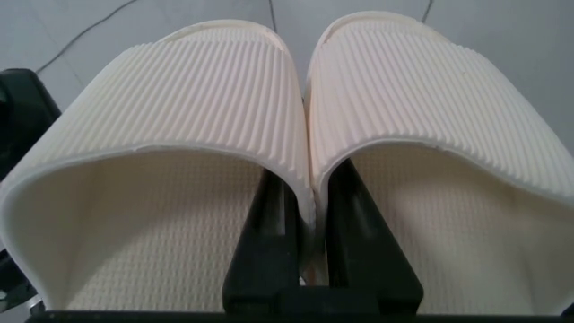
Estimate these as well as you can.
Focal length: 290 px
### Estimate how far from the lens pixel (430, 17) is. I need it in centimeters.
Pixel (430, 17) sits about 40.7 centimeters away.

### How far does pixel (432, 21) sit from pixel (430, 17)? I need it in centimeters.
Approximately 0.6 centimeters.

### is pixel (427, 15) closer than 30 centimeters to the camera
no

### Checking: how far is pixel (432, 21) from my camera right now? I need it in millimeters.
Roughly 406 millimeters from the viewpoint.

